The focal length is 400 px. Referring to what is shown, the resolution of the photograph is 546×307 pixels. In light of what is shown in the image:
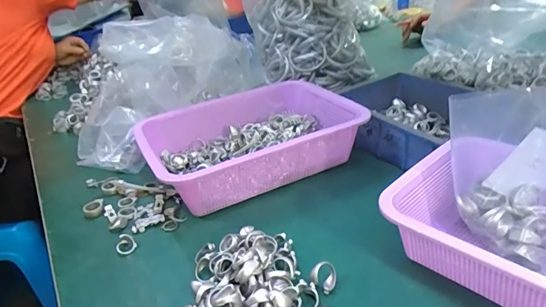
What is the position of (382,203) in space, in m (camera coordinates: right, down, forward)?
(0.106, 0.048, 0.382)

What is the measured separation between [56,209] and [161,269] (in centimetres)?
22.1

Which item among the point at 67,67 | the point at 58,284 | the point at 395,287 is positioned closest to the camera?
the point at 395,287

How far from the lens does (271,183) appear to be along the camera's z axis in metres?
0.538

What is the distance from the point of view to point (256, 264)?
0.378m

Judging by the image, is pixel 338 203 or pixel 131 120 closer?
pixel 338 203

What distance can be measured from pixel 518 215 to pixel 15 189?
100.9 cm

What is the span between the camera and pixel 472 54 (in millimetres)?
648

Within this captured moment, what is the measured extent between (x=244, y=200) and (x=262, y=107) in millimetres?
235

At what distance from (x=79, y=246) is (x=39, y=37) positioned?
2.457 ft

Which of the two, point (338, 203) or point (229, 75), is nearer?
point (338, 203)

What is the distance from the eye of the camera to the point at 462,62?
65.5 centimetres

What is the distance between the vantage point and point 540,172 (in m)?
0.382

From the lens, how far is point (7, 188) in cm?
93.2

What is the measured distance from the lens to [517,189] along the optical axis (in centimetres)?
39.5

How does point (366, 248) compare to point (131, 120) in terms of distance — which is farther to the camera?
point (131, 120)

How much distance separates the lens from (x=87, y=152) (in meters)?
0.665

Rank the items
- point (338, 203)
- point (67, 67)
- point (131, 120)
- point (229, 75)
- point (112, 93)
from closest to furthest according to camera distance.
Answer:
point (338, 203)
point (131, 120)
point (112, 93)
point (229, 75)
point (67, 67)

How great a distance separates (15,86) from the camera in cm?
105.1

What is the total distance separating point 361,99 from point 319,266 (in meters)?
0.376

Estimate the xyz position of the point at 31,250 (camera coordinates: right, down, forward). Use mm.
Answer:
(-597, 239, 979)

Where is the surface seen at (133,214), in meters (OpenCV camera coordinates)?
(-0.184, 0.080, 0.521)

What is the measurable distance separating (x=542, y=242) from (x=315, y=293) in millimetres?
216
